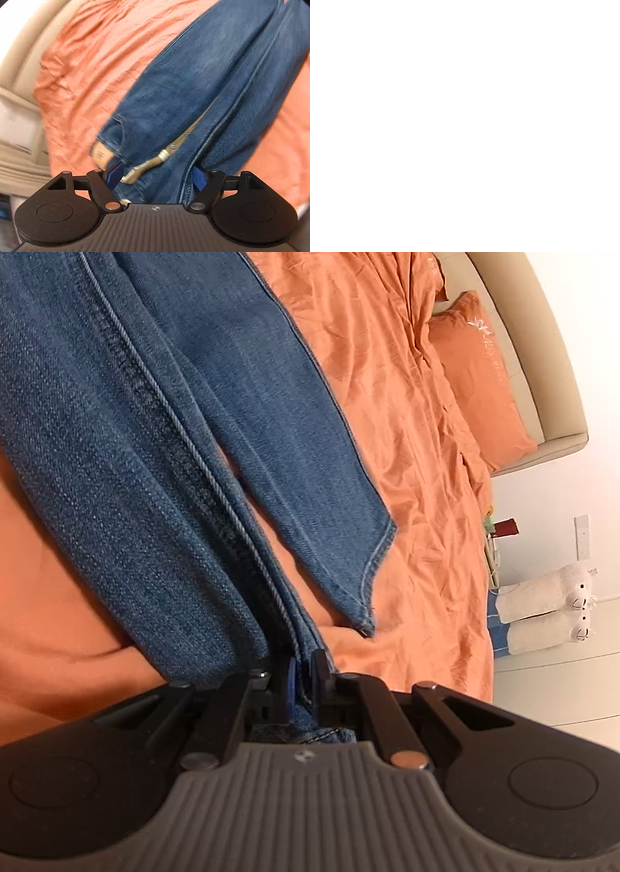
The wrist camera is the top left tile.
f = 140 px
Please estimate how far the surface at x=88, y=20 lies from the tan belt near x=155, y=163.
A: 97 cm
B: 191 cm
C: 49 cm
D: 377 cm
A
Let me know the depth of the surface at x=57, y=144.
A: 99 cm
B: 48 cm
B
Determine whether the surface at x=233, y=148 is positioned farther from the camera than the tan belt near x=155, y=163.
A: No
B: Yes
A
